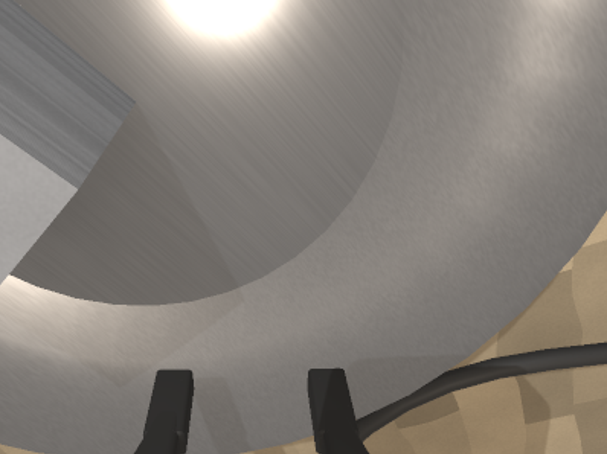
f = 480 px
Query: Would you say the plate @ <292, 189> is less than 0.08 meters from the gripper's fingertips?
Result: Yes
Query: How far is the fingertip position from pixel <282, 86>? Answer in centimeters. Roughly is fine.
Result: 7 centimeters
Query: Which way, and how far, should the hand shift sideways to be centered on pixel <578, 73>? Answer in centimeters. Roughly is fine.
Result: 7 centimeters to the right
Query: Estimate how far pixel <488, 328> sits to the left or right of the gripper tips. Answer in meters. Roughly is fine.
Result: 0.06 meters to the right
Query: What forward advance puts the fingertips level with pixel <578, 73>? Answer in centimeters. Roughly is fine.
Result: 1 centimeter
